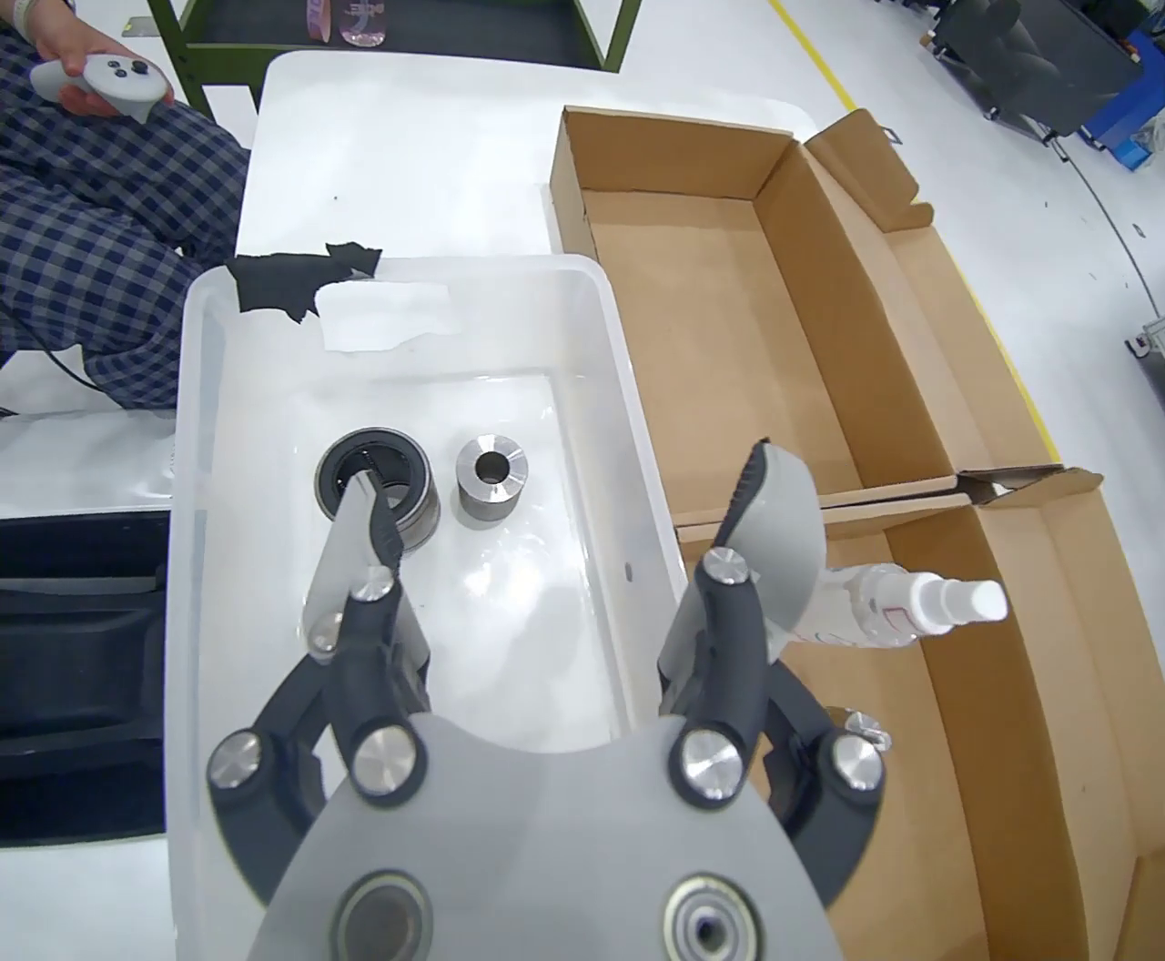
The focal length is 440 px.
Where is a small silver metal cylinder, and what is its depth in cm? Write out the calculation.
Pixel: (491, 465)
Opposite edges: (456, 477), (527, 477)
Size in pixels = 527 − 456 = 71 px
Actual size ≈ 3.7 cm
Distance = focal length × actual size ÷ size in pixels = 440 × 3.7 ÷ 71 = 22.9 cm
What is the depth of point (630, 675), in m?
0.25
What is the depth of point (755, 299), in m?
0.37
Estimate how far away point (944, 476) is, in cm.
26.4
